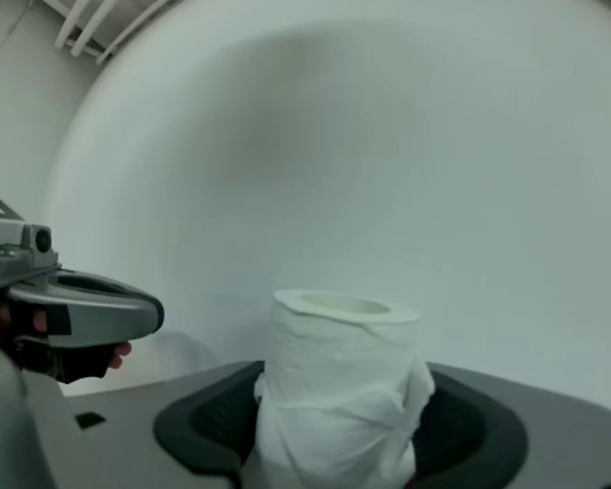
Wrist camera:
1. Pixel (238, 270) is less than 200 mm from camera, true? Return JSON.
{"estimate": true}
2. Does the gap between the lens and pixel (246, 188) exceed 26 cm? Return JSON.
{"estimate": false}
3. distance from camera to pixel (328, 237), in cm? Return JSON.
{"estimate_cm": 13.7}
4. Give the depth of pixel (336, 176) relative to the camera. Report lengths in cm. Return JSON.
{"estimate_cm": 14.3}
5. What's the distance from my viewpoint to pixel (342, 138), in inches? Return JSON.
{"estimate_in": 5.8}
